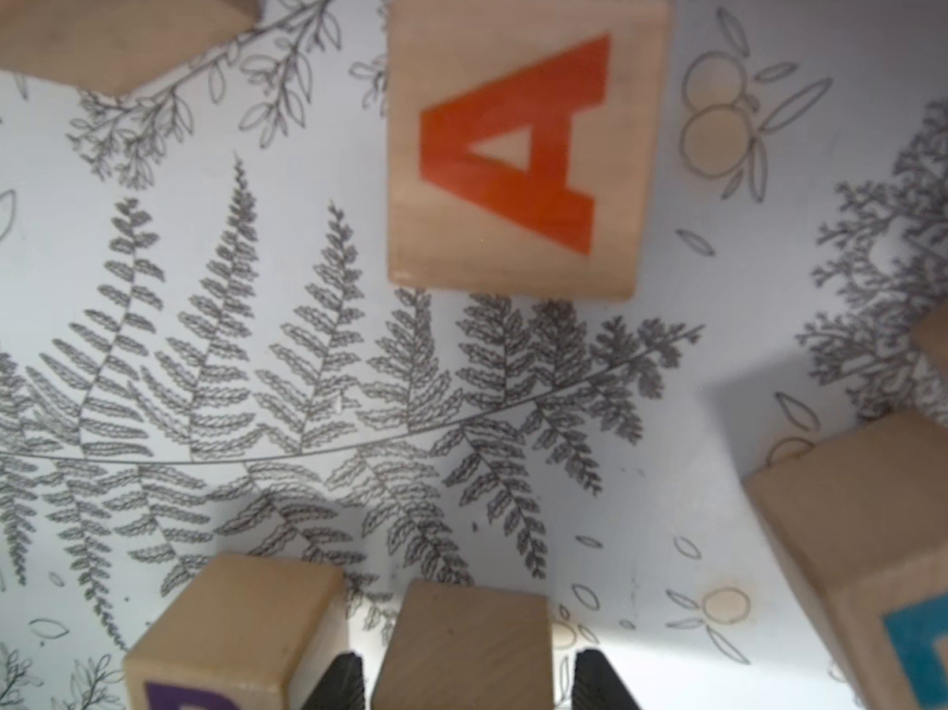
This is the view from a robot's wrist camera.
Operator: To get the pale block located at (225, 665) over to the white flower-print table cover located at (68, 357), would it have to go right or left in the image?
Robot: left
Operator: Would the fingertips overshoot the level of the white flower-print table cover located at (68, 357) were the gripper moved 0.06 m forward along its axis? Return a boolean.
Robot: true
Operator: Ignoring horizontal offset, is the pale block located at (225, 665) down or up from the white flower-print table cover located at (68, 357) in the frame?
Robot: down
